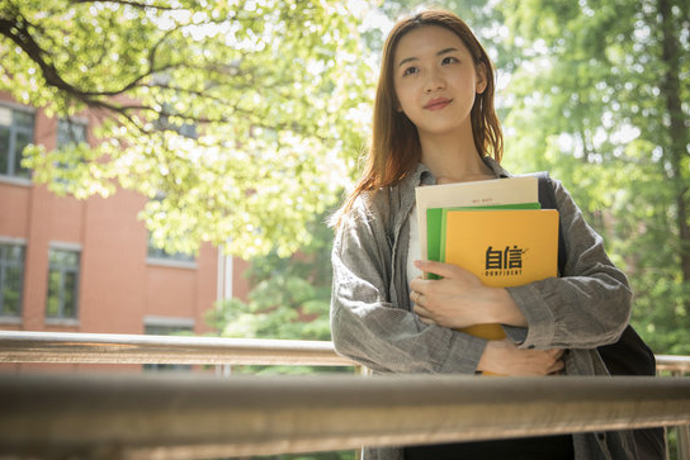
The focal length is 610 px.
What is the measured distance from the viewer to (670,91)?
27.9 feet

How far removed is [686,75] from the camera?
27.3 ft

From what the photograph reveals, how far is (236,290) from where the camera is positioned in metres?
16.8

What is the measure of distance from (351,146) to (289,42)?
104 cm

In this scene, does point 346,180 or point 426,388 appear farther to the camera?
point 346,180

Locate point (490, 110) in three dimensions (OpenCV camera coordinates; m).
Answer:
(0.41, -0.33, 1.70)

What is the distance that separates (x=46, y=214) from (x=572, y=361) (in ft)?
47.4

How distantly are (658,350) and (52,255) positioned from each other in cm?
1235

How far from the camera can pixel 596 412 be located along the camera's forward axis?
55cm

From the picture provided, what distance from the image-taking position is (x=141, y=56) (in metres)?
5.39

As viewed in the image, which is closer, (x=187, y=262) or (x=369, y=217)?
(x=369, y=217)

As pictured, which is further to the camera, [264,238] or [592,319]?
[264,238]

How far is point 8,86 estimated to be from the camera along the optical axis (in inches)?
224

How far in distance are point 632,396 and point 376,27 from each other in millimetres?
15818

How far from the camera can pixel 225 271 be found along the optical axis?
16446mm

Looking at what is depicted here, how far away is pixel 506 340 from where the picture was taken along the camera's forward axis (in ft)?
3.72

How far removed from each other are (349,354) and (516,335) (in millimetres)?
312

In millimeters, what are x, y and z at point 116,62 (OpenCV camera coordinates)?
(-2006, -1468, 5350)

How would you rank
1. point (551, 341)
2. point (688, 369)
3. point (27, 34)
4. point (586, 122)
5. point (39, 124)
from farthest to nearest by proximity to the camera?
point (39, 124)
point (586, 122)
point (27, 34)
point (688, 369)
point (551, 341)

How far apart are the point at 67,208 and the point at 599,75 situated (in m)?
11.6

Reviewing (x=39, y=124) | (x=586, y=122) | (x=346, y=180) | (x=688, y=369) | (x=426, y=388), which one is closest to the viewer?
(x=426, y=388)

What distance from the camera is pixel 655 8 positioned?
352 inches

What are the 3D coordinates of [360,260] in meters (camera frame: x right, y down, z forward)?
(0.03, 0.06, 1.28)
